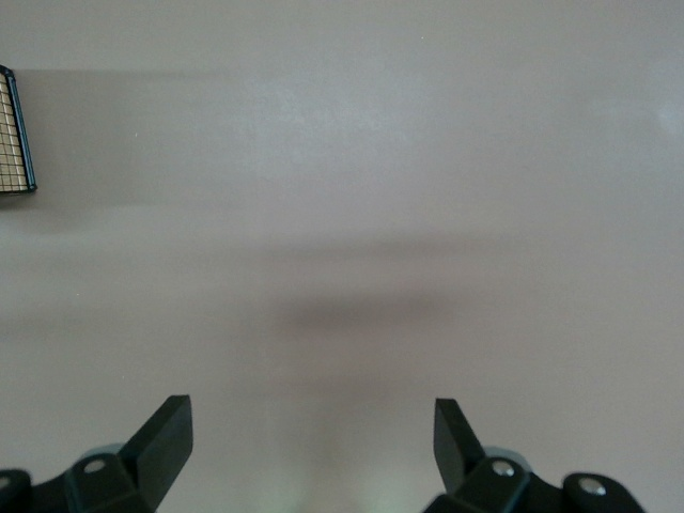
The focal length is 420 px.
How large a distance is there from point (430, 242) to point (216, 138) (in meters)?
0.324

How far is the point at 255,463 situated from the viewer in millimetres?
652

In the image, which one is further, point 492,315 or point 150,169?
point 492,315

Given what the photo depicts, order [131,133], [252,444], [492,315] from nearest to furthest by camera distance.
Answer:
[131,133]
[492,315]
[252,444]

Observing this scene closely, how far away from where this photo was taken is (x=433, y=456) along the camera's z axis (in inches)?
25.71

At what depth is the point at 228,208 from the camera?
570 mm

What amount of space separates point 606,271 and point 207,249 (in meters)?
0.573

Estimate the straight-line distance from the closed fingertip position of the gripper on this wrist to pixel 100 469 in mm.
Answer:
76

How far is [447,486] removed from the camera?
0.134 metres

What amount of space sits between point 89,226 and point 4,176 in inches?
4.30

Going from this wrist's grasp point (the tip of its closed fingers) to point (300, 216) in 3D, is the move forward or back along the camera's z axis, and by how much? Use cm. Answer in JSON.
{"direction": "forward", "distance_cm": 40.9}

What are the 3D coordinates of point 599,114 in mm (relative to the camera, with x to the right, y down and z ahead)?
(341, -192, 549)

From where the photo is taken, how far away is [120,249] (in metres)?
0.580

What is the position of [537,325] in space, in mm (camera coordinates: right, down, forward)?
(285, 100, 610)

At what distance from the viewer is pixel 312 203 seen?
0.570m

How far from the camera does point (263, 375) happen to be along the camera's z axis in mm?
621

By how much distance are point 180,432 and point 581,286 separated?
0.609 m

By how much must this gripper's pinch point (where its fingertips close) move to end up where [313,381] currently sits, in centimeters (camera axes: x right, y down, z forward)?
(-3.6, 12.6, 46.0)

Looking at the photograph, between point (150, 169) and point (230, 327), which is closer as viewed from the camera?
point (150, 169)

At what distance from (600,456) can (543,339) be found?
9.09 inches

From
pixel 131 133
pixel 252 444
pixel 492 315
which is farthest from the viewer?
pixel 252 444

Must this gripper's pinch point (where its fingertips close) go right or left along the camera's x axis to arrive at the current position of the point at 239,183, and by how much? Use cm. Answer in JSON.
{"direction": "left", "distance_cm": 13.2}

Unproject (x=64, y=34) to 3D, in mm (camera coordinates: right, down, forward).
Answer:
(-357, -285, 522)

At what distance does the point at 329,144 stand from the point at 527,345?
16.23 inches

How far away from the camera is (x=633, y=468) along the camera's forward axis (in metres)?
0.661

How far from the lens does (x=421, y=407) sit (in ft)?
2.082

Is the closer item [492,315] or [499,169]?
[499,169]
